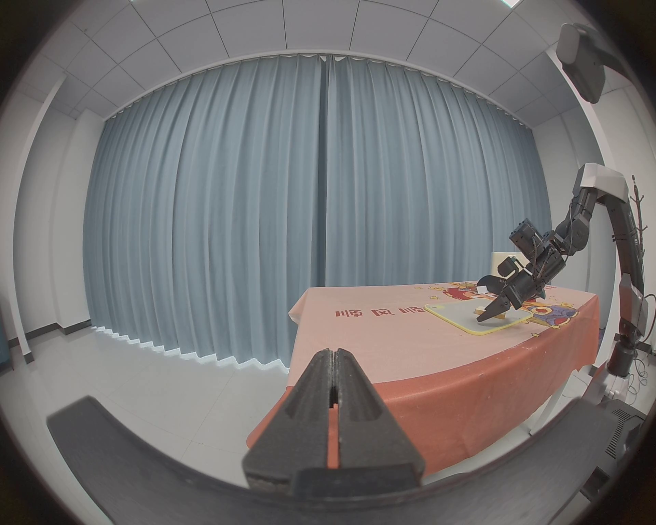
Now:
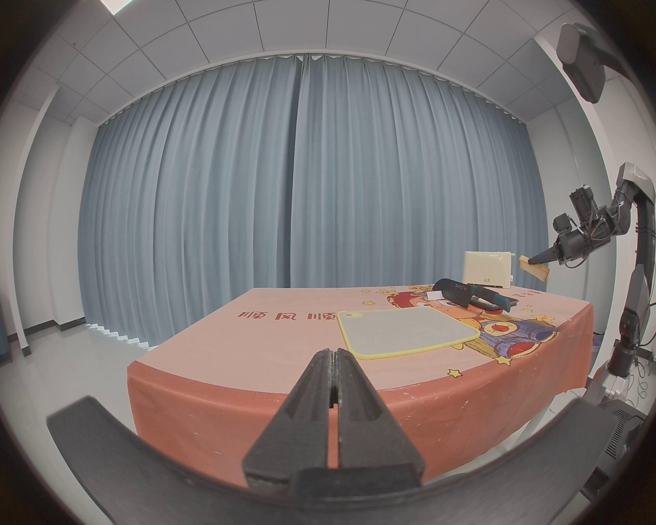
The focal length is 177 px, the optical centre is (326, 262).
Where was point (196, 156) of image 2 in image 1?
[220, 152]
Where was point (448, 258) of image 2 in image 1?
[467, 258]
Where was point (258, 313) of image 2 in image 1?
[351, 311]
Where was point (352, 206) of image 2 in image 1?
[383, 207]
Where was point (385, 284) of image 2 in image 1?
[412, 282]
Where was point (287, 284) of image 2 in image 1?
[320, 283]
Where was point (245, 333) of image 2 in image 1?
[368, 331]
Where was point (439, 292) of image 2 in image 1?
[484, 287]
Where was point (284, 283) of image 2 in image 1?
[318, 282]
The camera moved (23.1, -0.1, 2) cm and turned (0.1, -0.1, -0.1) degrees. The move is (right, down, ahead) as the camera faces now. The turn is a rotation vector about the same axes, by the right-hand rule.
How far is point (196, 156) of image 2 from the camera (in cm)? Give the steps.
Same point in image 1: (220, 152)
Lens distortion: too large to triangulate
Depth ≈ 110.4 cm
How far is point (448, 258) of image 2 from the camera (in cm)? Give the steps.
Same point in image 1: (467, 258)
Lens distortion: too large to triangulate
Depth ≈ 126.7 cm
